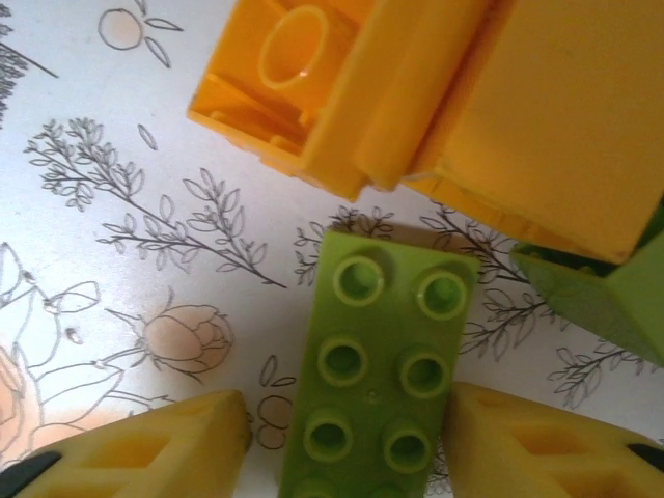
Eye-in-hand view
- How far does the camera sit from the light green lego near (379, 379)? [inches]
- 3.2 inches.
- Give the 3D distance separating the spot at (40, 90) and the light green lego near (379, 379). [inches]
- 3.5 inches.
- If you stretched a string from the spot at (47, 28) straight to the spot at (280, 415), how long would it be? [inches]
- 3.7 inches.
